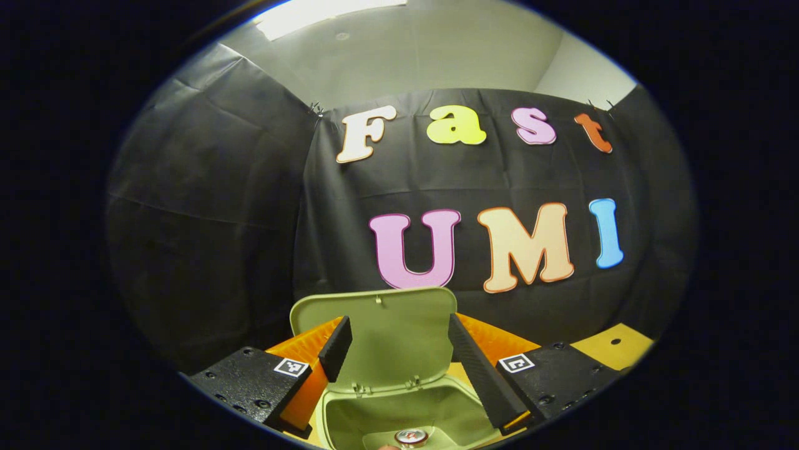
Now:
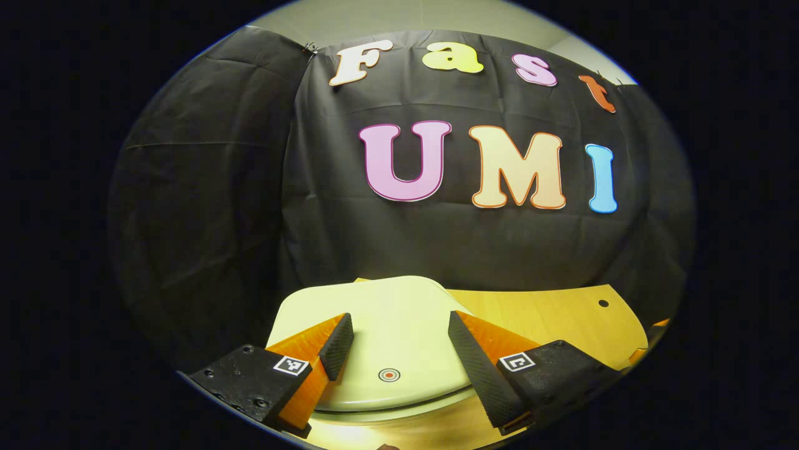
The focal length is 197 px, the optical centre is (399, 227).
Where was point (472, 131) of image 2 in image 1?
[480, 217]
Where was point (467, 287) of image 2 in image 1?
hidden
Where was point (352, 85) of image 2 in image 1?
[359, 164]
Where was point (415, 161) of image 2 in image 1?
[426, 253]
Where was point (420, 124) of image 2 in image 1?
[429, 213]
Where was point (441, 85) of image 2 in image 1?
[446, 163]
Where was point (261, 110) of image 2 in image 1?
[269, 189]
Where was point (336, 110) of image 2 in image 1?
[344, 194]
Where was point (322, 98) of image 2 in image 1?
[330, 176]
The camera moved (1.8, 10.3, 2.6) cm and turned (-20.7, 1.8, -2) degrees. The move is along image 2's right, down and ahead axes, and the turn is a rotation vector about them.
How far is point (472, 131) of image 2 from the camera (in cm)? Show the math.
Same point in image 1: (480, 217)
Lens distortion: too large to triangulate
Estimated depth ≈ 52.9 cm
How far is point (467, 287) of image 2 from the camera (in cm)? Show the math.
Same point in image 1: hidden, so can't triangulate
Estimated depth ≈ 67.5 cm
